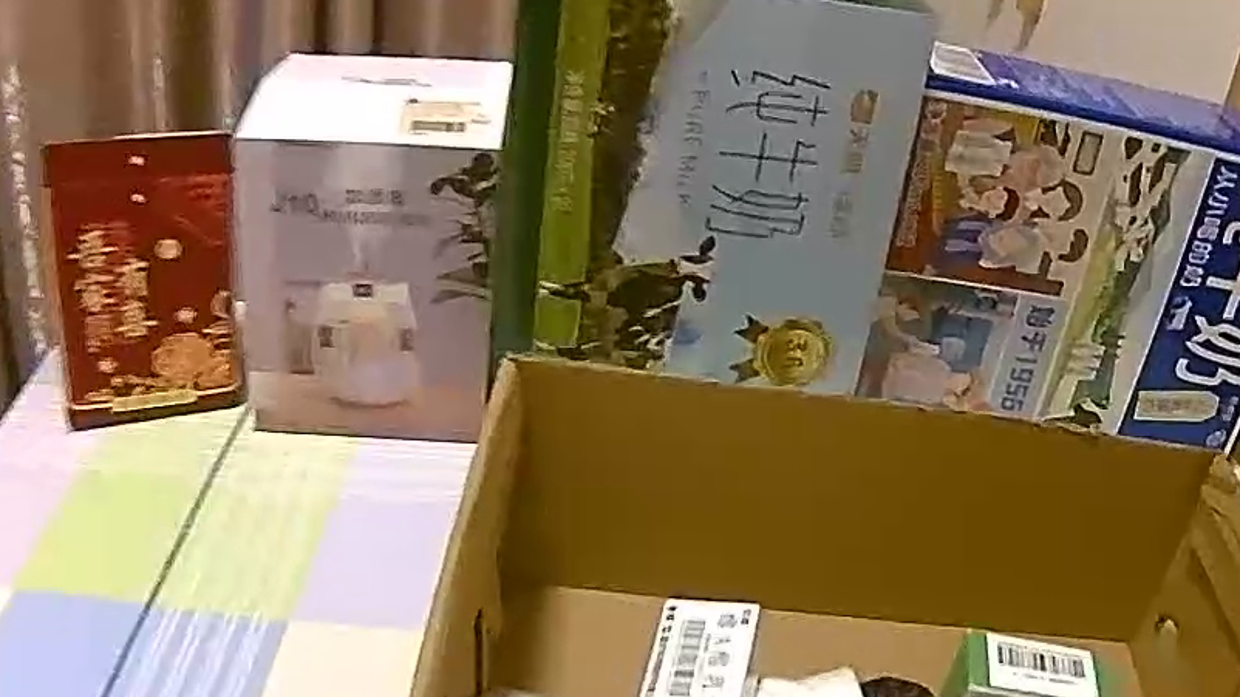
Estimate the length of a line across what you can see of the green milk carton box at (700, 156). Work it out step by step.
True size ≈ 19.8 cm
Opposite edges: (506, 138), (904, 175)
Size in pixels = √((904 - 506)² + (175 - 138)²) = 400 px
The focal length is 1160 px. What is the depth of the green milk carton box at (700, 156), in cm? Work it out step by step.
Depth = focal length × true size / size in pixels = 1160 × 19.8 / 400 = 57.4 cm
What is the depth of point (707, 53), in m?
0.509
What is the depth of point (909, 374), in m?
0.685
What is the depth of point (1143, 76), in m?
0.790
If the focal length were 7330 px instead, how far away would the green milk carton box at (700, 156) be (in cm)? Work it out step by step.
Depth = focal length × true size / size in pixels = 7330 × 19.8 / 400 = 362.8 cm
